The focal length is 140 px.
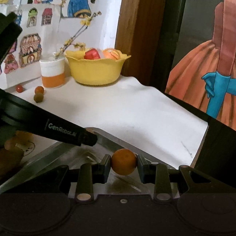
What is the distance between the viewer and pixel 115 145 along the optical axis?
8.66 inches

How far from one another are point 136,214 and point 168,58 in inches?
27.10

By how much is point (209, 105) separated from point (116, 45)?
0.507m

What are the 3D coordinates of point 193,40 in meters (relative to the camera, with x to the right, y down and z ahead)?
(0.333, -0.359, 0.473)

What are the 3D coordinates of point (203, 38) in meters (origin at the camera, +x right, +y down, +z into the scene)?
(0.372, -0.362, 0.436)

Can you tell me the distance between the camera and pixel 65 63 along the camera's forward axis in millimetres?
431

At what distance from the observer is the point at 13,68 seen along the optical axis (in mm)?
298

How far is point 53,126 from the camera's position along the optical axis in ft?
0.329

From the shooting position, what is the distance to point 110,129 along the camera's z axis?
27.5cm

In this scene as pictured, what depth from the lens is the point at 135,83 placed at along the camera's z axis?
0.484 m

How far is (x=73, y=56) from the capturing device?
16.69 inches

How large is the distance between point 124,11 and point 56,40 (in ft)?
0.903

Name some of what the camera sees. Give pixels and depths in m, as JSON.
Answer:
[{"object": "white wall", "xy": [53, 27], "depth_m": 0.338}, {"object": "brown wooden post", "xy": [137, 36], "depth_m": 0.460}, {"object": "small orange", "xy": [123, 161], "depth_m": 0.133}]

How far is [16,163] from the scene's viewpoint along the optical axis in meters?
0.159

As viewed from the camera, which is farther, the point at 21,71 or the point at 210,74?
the point at 210,74

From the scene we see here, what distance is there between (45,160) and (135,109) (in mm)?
242

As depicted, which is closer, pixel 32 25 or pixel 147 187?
pixel 147 187

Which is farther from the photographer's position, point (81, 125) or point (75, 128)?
point (81, 125)
